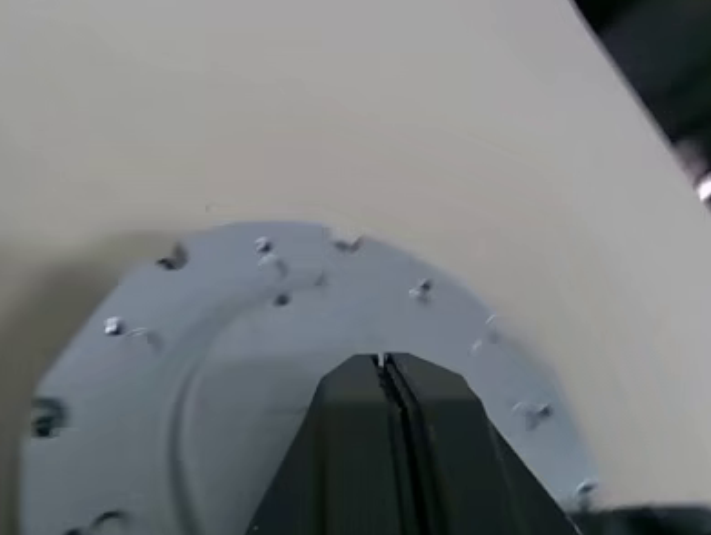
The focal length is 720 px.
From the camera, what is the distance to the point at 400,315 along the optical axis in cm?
12.5

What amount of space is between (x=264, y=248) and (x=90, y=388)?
0.129 ft

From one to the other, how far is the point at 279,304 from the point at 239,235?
0.02 meters

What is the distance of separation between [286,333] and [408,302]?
27 millimetres

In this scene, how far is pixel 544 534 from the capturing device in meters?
0.06

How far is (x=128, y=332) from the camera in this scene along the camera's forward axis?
4.14 inches

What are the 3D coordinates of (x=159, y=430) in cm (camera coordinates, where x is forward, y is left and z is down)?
(9.4, 2.7, 2.2)

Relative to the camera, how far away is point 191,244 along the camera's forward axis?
4.77 inches

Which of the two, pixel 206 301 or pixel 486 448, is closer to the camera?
pixel 486 448

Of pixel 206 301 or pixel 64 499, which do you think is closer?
pixel 64 499

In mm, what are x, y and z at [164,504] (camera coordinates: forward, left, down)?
(88, 24, 30)

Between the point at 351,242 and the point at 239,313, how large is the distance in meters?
0.03

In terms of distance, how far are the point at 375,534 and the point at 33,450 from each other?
5.2 centimetres

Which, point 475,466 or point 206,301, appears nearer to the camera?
point 475,466

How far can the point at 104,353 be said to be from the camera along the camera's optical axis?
10.1cm

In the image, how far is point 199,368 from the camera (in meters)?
0.10

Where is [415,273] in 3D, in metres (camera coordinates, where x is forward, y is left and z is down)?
(0.134, -0.011, 0.001)

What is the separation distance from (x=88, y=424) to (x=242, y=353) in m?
0.02

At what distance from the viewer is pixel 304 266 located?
0.12 m

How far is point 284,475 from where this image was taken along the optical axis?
0.07 m

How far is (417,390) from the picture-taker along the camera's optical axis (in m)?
0.08
